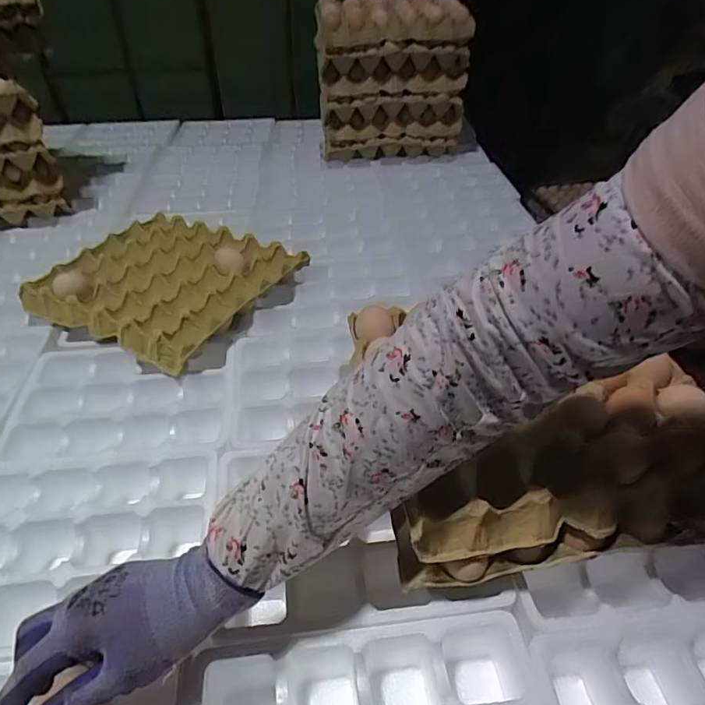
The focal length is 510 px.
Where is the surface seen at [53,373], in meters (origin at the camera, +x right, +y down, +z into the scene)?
(-0.365, 0.026, 0.617)

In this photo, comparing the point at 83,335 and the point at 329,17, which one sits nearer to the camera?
the point at 83,335

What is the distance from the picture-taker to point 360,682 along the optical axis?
0.36 m

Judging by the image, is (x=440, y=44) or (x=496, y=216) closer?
(x=496, y=216)

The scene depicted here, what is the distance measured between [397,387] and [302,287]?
1.626 feet

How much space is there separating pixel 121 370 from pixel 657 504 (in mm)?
577

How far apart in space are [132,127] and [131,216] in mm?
669

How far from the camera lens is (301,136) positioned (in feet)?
4.78

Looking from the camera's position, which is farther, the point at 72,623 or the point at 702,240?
the point at 72,623

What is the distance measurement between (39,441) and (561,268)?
53.5 centimetres

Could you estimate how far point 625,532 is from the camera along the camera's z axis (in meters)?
0.39

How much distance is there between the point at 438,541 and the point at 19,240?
914 mm

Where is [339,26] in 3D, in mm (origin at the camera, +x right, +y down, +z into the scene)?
(-29, -694, 1124)

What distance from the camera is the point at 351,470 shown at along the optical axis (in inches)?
12.21

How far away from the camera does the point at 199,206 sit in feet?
3.39

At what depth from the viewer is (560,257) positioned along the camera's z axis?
26.4 cm

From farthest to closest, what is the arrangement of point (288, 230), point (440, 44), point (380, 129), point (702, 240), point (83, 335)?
point (380, 129), point (440, 44), point (288, 230), point (83, 335), point (702, 240)

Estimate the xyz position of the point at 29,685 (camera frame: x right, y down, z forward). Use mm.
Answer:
(-193, 199, 296)

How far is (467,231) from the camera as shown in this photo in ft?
3.07

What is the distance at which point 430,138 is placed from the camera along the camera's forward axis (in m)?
1.23

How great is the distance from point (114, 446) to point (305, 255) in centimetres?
39.6

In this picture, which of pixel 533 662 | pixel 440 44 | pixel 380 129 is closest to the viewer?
pixel 533 662

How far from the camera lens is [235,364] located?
62.5cm
